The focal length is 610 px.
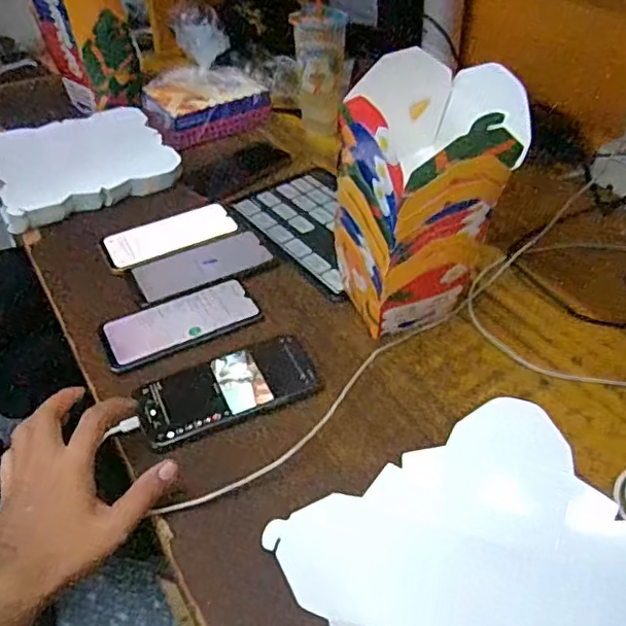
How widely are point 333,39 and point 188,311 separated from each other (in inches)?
18.50

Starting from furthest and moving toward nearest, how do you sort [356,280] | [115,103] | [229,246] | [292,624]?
[115,103], [229,246], [356,280], [292,624]

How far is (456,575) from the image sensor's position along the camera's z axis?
0.469m

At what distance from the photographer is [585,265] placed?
0.697 meters

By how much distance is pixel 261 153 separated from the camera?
0.919 m

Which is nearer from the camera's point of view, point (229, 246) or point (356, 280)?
point (356, 280)

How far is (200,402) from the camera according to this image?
56.2 centimetres

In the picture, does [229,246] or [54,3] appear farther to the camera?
[54,3]

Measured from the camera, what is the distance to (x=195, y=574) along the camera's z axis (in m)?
0.453

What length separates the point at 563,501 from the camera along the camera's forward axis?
0.476 m

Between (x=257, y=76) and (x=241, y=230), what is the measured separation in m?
0.411

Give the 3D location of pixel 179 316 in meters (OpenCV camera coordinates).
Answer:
(-0.144, 0.004, 0.651)

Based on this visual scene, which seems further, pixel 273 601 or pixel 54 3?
pixel 54 3

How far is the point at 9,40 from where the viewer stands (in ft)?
5.773

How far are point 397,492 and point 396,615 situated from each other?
0.089 m

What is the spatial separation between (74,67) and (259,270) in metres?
0.499

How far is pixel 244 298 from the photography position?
667mm

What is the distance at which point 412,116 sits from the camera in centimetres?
53.5

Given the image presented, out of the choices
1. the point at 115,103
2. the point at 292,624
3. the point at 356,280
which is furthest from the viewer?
the point at 115,103

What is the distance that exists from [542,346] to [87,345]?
46.7cm

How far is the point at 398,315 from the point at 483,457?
6.67 inches

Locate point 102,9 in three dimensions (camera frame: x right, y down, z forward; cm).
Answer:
(-31.4, -45.2, 89.6)

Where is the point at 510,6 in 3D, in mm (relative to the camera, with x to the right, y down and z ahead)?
(296, -460, 919)
